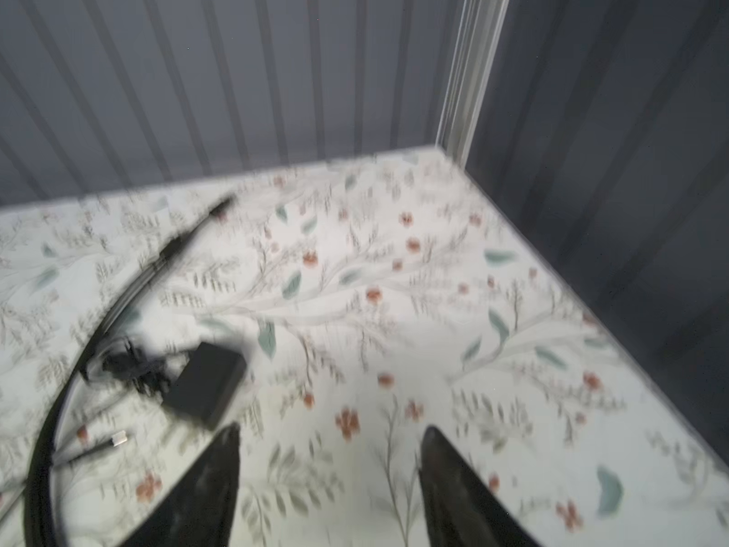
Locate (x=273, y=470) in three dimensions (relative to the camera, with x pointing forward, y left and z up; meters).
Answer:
(0.187, 0.057, -0.114)

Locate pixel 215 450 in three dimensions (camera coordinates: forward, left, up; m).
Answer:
(0.080, 0.040, -0.045)

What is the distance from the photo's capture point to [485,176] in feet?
1.48

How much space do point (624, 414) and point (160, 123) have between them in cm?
53.0

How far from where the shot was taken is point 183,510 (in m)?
0.06

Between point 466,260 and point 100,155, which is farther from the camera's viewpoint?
point 100,155

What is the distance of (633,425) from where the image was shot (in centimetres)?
22.1

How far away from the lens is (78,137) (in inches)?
13.70

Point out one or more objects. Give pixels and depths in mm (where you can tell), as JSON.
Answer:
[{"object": "small adapter", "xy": [208, 383], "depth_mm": 191}, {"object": "silver-tipped plug", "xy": [119, 438], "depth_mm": 190}, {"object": "thick black cable", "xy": [46, 426]}]

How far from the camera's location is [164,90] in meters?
0.34

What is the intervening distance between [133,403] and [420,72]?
46.8 centimetres

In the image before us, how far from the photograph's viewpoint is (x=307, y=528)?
0.17 metres

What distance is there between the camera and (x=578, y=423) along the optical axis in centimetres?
21.9

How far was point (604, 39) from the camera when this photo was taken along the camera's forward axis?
0.27 metres

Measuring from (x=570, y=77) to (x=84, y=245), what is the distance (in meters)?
0.51

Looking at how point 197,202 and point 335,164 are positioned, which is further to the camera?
point 335,164

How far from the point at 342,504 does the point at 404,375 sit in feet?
0.28
